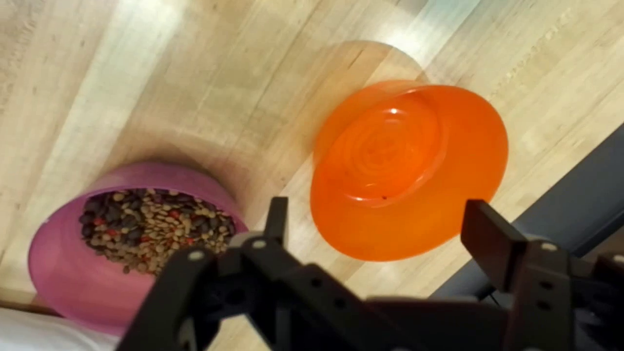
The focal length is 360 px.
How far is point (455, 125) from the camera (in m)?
0.230
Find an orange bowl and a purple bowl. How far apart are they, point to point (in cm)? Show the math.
Orange bowl: at (414, 219), depth ≈ 26.2 cm
Purple bowl: at (78, 273), depth ≈ 21.8 cm
Offset across the image ≈ 21.9 cm
Depth offset = 26.2 − 21.8 = 4.4 cm
Distance = √(offset across the image² + depth offset²) = √(21.9² + 4.4²) = 22.3 cm
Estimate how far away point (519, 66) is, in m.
0.235
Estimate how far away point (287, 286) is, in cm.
9.0
